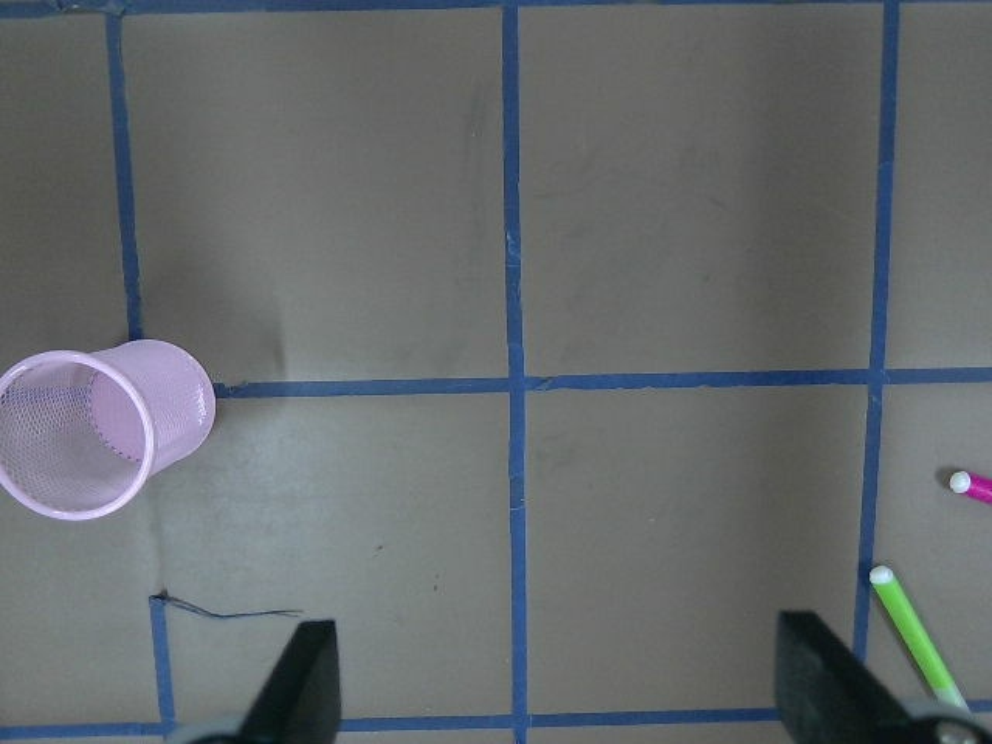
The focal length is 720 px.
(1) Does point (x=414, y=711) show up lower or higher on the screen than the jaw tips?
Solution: lower
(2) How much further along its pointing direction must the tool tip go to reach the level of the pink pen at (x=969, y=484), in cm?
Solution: 31.0 cm
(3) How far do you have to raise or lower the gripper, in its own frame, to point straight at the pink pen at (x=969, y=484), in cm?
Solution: 5.1 cm down
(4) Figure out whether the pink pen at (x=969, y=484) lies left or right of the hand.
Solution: right
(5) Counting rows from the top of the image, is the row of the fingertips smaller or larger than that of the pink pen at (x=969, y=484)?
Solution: larger
